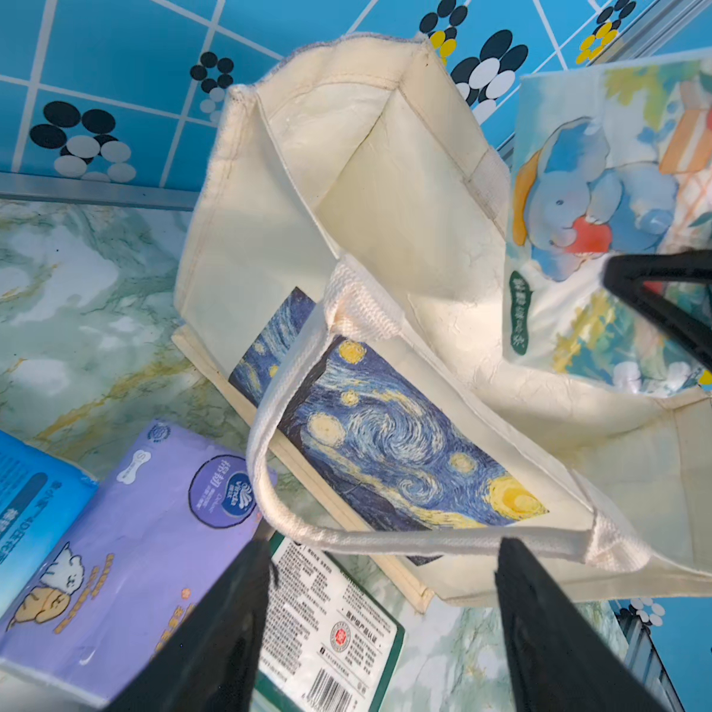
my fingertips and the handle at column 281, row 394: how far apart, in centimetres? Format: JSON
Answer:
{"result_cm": 10.8}
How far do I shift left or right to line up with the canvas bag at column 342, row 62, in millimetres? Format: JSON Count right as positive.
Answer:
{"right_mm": -19}
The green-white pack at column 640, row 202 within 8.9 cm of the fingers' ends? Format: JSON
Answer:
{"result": false}
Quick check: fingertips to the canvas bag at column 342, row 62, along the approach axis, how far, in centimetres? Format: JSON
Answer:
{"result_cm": 19.3}
